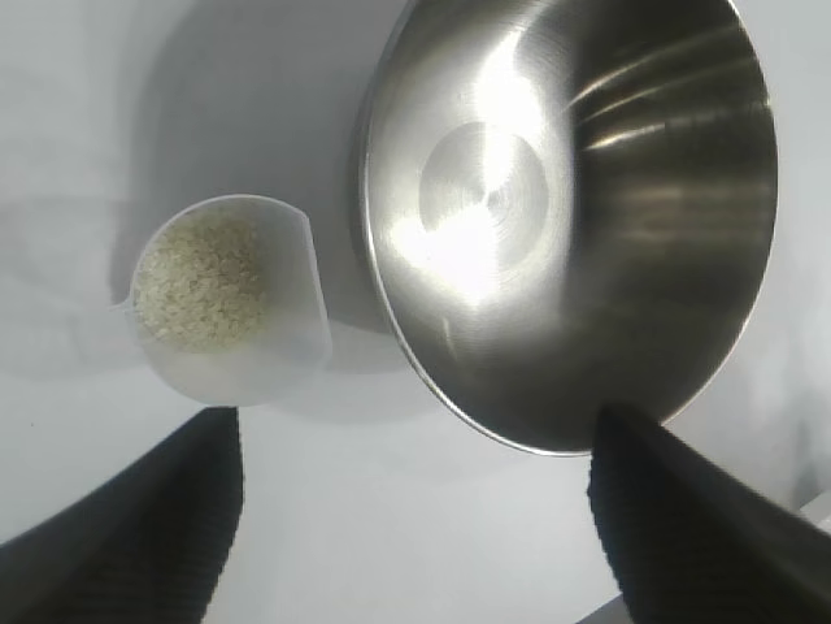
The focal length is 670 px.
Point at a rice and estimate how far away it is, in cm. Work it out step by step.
Pixel: (200, 282)
Edge pixels: (196, 212), (203, 352)
Size in pixels = sqrt((203 - 196)**2 + (352 - 212)**2) = 140 px
Actual size ~ 6.3 cm
Depth = focal length * actual size / size in pixels = 670 * 6.3 / 140 = 30.1 cm
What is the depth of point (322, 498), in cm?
33.9
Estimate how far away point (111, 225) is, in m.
0.281
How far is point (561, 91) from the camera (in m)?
0.345
